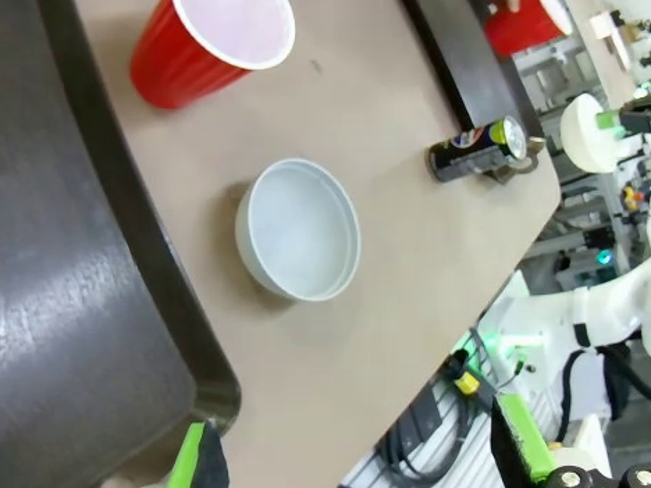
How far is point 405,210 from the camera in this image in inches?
22.76

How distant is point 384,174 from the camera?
0.565m

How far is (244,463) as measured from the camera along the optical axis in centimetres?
37.4

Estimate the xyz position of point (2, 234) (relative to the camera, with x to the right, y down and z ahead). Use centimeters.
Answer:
(-20.4, -0.5, 27.4)

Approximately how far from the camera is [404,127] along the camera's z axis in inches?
23.91

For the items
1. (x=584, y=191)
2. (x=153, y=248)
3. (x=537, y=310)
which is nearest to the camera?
(x=153, y=248)

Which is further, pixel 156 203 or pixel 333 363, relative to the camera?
pixel 333 363

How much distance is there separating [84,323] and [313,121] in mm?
303

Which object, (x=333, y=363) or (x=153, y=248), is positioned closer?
(x=153, y=248)

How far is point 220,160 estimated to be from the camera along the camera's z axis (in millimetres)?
413

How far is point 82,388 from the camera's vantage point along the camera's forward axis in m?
0.300

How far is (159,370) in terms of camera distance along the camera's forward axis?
349mm

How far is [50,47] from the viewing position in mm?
312

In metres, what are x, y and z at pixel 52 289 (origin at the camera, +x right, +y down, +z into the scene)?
(-0.178, 0.031, 0.296)

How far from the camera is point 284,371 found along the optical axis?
420mm

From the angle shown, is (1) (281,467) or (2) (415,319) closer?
(1) (281,467)

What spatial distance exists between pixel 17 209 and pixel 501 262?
1.977 ft

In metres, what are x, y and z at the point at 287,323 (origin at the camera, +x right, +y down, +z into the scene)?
(-0.033, 0.069, 0.433)

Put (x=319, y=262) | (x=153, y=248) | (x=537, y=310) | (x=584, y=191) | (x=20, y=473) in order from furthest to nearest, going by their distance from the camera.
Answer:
(x=584, y=191)
(x=537, y=310)
(x=319, y=262)
(x=153, y=248)
(x=20, y=473)

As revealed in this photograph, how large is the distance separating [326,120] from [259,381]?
10.81 inches

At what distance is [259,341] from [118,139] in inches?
7.78

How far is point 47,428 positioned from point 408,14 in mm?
678

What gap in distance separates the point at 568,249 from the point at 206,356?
235.2 centimetres
